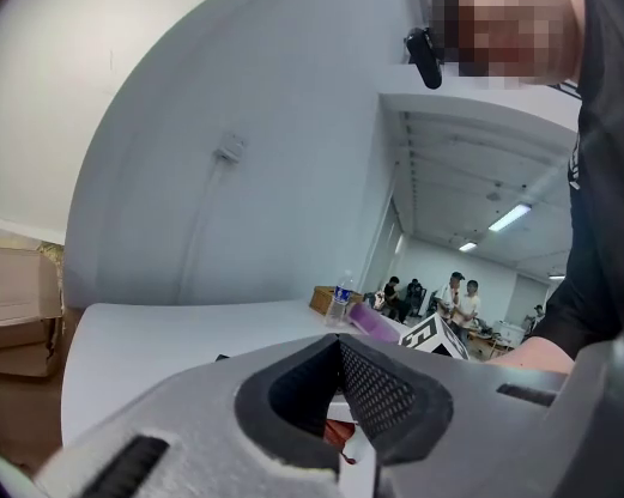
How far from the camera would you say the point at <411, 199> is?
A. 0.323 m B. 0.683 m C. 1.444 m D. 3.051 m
D
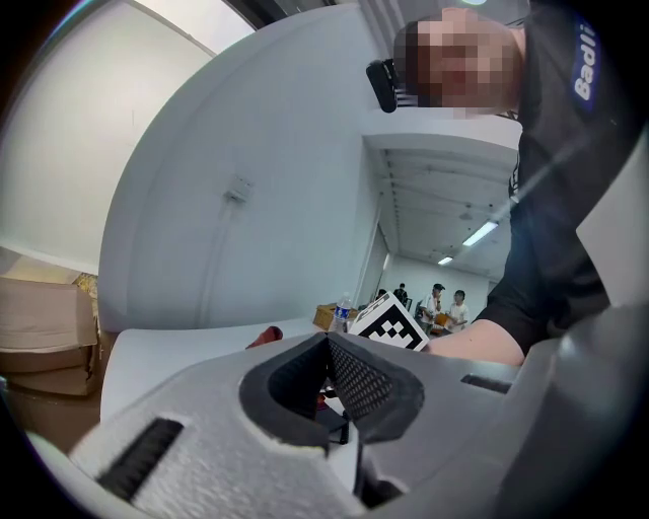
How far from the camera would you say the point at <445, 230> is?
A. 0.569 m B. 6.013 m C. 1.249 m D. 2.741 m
D
